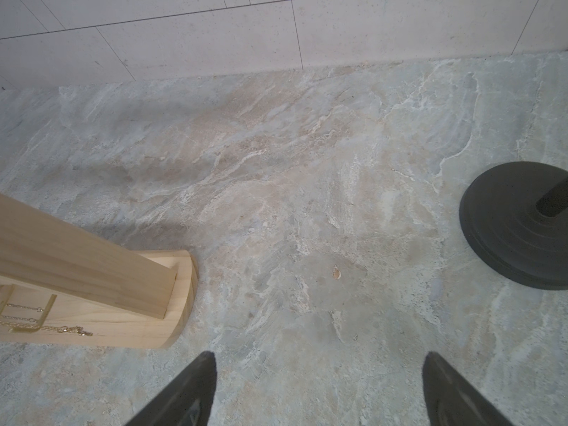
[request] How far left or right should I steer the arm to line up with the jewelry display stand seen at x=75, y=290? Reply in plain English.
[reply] Approximately 154 mm to the left.
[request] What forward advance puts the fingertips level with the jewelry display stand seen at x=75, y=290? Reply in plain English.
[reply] 54 mm or so.
